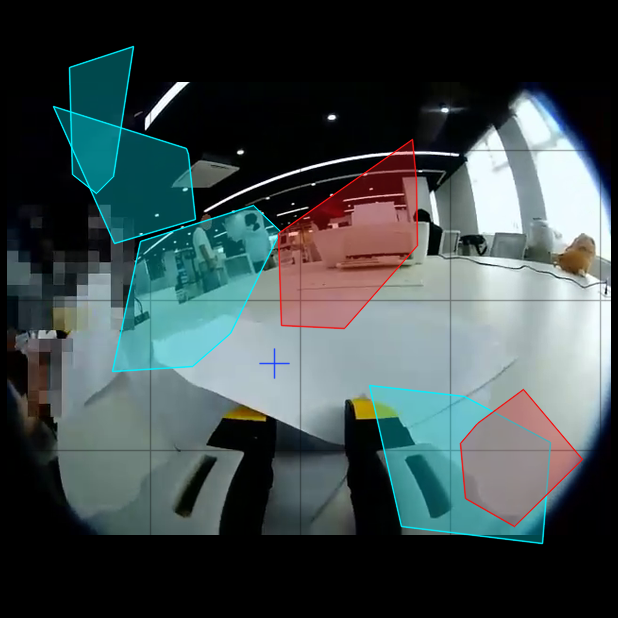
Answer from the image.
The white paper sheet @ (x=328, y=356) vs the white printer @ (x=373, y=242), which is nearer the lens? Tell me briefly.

It's the white paper sheet.

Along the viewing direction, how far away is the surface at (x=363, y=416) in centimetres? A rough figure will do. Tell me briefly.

8 centimeters, roughly.

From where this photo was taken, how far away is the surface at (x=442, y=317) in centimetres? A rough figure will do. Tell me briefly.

I'd say 21 centimeters.

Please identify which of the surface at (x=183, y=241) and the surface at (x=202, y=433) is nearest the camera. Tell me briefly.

Closer: the surface at (x=202, y=433)

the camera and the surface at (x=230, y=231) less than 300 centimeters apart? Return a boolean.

false

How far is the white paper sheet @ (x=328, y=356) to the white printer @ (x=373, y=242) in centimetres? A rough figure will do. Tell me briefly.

That's roughly 59 centimeters.

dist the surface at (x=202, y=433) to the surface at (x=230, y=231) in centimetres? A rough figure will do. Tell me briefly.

The distance is about 598 centimeters.

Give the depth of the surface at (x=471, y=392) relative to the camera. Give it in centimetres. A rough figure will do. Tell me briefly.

The surface at (x=471, y=392) sits about 10 centimeters away.

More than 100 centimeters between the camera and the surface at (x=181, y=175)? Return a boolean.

true

